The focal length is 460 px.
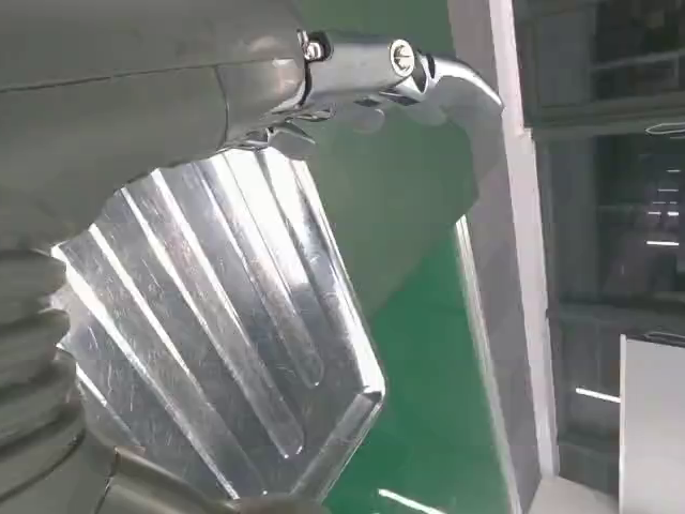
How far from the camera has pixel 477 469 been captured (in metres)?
1.03

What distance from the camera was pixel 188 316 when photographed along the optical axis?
0.826ft

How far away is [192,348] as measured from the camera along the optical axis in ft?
0.83

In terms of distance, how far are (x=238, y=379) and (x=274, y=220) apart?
4.03 inches

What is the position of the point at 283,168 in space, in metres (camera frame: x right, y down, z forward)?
(-0.038, -0.056, 0.289)

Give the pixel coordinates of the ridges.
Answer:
(221, 321)

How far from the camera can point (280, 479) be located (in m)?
0.31

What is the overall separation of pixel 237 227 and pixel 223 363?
0.268 ft

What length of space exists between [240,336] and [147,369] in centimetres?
6.1

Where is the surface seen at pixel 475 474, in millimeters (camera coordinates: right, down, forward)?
(298, 491, 1040)

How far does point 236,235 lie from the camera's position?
0.891ft

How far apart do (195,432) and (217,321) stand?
6.4cm

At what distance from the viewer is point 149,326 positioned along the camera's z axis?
0.23 meters

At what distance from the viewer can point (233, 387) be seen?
278 mm

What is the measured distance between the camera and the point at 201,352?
10.19 inches
